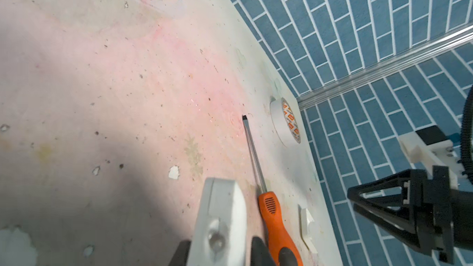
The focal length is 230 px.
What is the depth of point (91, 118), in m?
0.14
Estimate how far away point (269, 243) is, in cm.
25.2
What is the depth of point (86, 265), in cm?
10.8
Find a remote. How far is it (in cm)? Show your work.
Pixel: (220, 210)
Edges: (193, 239), (245, 245)
Apparent size = √((245 − 193)² + (245 − 239)²) = 52 px
Physical size ≈ 1.8 cm
Depth = focal length × physical size ÷ apparent size = 230 × 1.8 ÷ 52 = 8.0 cm
